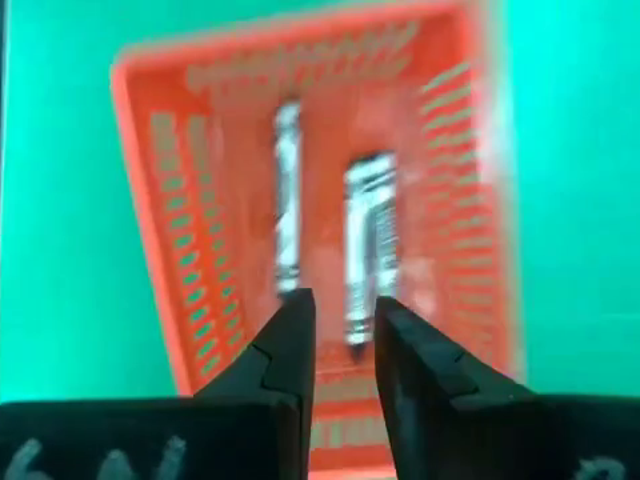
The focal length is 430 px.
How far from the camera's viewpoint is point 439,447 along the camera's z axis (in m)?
0.07

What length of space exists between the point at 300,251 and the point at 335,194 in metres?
0.03

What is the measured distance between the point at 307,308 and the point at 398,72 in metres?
0.12

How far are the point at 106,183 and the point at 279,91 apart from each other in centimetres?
8.8

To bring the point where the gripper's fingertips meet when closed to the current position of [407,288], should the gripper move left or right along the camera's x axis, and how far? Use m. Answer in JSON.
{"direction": "right", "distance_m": 0.032}

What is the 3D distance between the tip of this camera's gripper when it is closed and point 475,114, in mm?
78

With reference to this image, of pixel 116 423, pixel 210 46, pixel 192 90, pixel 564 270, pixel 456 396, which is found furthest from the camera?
pixel 564 270

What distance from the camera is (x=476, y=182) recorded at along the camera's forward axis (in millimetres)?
147

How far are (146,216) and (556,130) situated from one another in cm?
16.1

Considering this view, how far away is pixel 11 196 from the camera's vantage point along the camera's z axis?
19.0cm

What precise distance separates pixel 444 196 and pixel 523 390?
0.12m

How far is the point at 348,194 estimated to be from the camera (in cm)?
18.8

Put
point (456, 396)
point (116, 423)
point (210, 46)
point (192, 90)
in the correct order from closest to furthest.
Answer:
point (116, 423)
point (456, 396)
point (210, 46)
point (192, 90)

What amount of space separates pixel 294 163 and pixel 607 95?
0.416ft

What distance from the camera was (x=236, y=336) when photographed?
190 millimetres

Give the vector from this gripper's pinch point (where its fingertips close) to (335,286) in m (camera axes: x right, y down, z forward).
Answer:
(0.000, 0.001, 0.082)

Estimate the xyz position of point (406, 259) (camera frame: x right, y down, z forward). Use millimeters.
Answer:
(37, 8, 191)

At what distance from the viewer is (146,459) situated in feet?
0.12

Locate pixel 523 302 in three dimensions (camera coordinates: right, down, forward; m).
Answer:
(0.086, 0.026, 0.186)

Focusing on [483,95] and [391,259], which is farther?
[391,259]

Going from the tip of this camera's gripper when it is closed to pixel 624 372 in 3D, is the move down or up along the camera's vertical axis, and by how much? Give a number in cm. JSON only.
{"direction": "down", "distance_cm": 3.8}

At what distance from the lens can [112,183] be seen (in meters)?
0.19

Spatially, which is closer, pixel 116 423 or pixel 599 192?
pixel 116 423

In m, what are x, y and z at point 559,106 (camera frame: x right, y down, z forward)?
(0.095, -0.053, 0.176)

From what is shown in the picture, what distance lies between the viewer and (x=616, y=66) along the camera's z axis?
0.565ft

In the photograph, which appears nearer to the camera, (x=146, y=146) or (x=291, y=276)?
(x=146, y=146)

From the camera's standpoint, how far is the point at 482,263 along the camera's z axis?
15.2 cm
